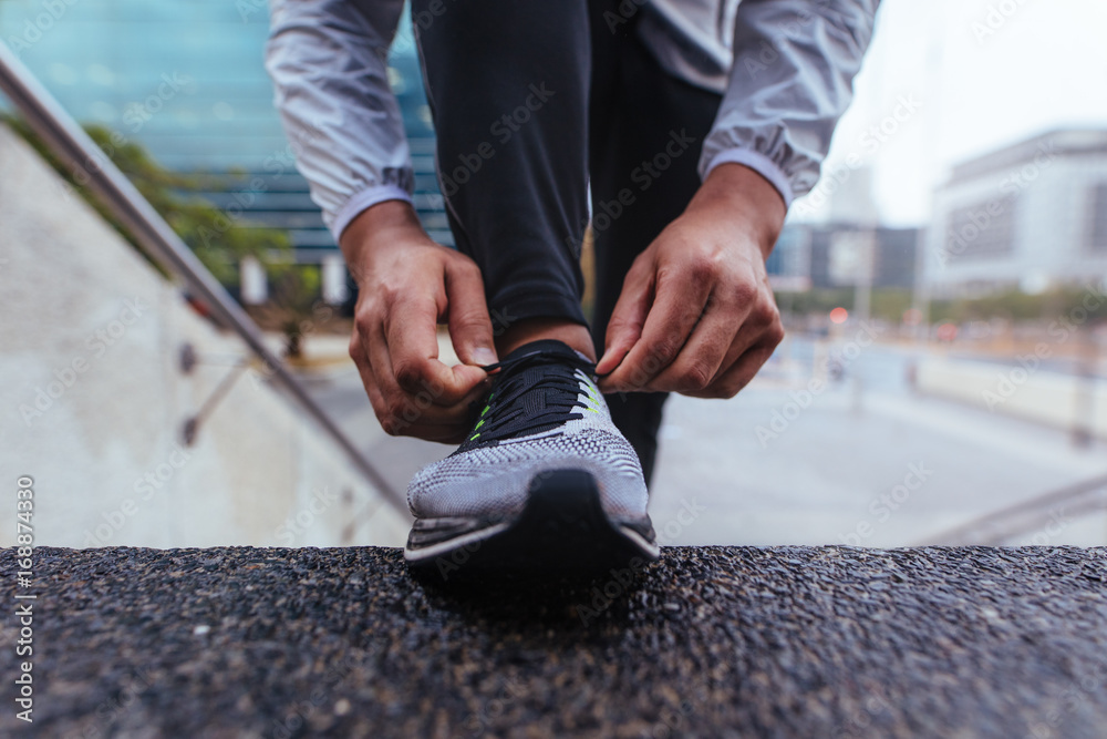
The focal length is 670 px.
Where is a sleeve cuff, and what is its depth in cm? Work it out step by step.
Pixel: (757, 167)
Edge pixels: (720, 152), (794, 195)
Size in pixels = √((794 - 720)² + (195 - 152)²) = 86 px
True size ≈ 5.5 cm
Depth = focal length · true size / size in pixels = 670 · 5.5 / 86 = 42.8 cm
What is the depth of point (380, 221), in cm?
44.9
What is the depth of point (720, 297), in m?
0.365
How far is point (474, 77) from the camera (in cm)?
41.0
